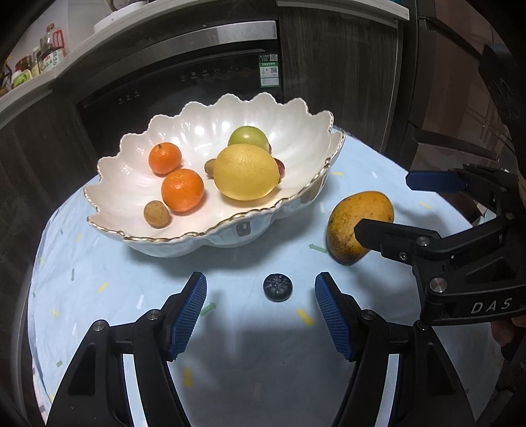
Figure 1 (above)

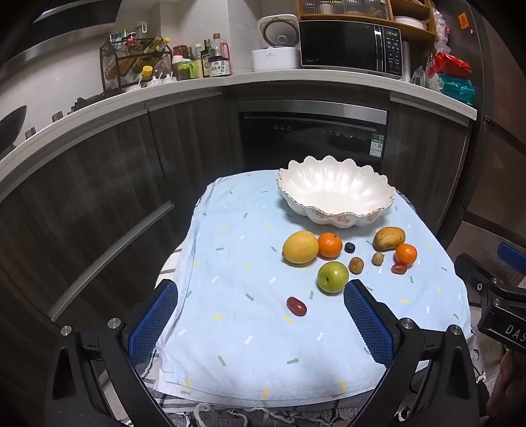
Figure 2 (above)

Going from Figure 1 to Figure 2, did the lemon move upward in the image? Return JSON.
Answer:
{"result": "no"}
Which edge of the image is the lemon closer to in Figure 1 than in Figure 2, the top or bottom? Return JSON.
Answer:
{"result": "top"}
